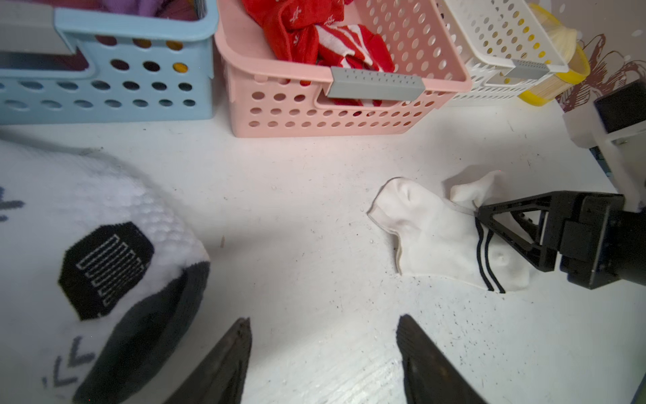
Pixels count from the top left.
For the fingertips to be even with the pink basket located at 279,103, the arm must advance 11.2 centimetres.
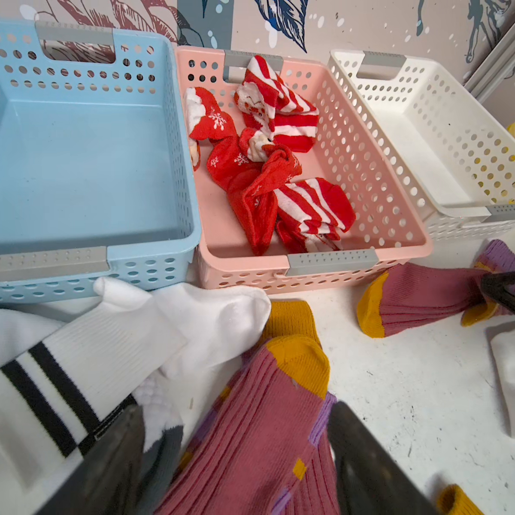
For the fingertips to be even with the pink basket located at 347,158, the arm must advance 30.7 centimetres.
